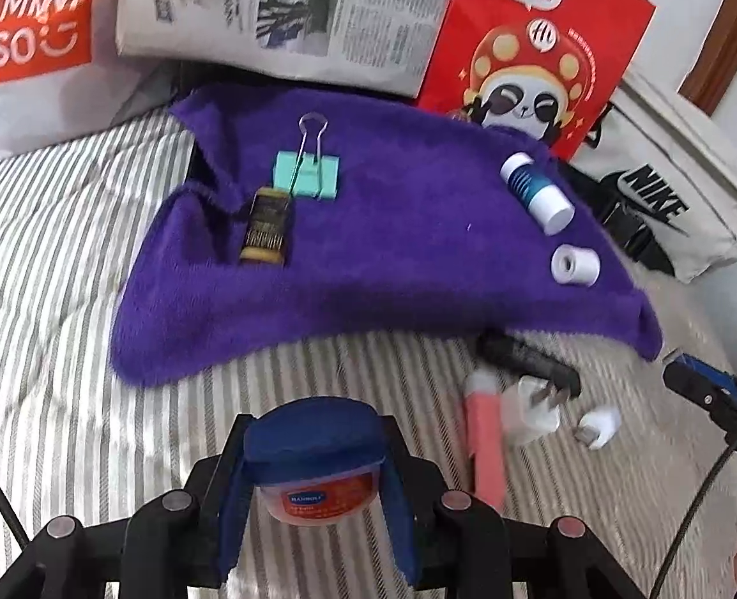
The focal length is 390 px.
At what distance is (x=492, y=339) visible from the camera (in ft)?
0.70

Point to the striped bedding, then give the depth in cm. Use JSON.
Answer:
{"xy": [2, 331], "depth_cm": 13.6}

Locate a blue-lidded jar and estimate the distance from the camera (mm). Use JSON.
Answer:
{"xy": [312, 462], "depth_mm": 93}

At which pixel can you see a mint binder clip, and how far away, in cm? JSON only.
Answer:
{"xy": [307, 174], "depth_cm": 24.5}

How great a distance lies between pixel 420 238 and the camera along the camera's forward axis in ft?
0.85

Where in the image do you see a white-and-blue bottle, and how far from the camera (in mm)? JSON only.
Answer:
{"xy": [537, 191], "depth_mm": 316}

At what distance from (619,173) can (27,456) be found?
58.4cm

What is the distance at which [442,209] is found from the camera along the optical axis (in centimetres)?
29.0

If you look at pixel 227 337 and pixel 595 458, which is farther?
pixel 595 458

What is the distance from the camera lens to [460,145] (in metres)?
0.35

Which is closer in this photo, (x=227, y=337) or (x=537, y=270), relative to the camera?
(x=227, y=337)

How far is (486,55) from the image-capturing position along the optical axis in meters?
0.30

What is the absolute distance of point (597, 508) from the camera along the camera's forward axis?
0.18 meters

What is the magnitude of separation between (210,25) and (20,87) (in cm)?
13.9

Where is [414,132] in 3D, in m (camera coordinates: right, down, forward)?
(0.045, -0.150, 0.330)

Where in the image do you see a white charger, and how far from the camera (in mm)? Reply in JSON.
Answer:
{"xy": [536, 410], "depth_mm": 175}

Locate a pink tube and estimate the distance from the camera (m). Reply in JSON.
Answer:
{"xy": [486, 446], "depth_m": 0.174}

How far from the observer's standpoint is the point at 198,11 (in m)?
0.18

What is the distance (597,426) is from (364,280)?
16.6cm

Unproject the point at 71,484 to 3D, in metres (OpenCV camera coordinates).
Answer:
(-0.119, 0.075, 0.112)

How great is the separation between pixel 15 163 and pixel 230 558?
0.33 m

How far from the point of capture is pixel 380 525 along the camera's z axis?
0.482 feet

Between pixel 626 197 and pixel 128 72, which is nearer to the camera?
pixel 128 72
